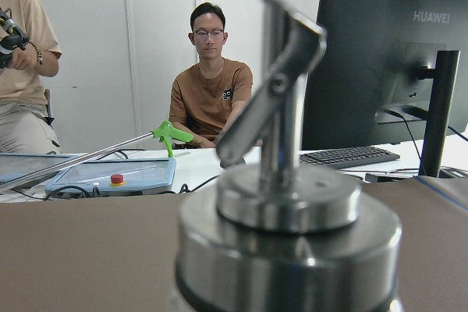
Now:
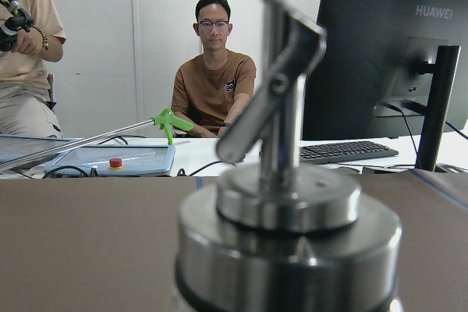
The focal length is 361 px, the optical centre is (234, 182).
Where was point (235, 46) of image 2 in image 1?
[231, 54]
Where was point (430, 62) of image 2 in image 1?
[429, 66]
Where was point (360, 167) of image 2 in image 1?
[363, 173]
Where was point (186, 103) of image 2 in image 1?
[183, 113]
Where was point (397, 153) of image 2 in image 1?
[398, 157]
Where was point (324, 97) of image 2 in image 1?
[325, 106]
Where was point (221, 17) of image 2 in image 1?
[216, 26]
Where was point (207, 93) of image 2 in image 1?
[204, 102]
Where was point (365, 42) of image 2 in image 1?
[364, 50]
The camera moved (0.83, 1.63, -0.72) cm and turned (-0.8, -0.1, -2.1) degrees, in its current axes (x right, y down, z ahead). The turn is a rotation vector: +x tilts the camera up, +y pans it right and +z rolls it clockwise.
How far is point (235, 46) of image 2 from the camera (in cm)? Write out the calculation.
In image 1: (231, 54)
Lens distortion: small
With the camera's turn undone = (231, 54) rotated by (0.8, 0.1, 2.1) degrees = (236, 48)
Shift in y = 48 - 46 = 2 px, too small to triangulate
Estimated depth: about 238.7 cm
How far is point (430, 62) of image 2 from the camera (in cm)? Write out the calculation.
In image 1: (429, 66)
Lens distortion: small
With the camera's turn undone = (429, 66) rotated by (0.8, 0.1, 2.1) degrees = (435, 68)
Shift in y = 68 - 62 = 6 px, too small to triangulate
Estimated depth: about 77.2 cm
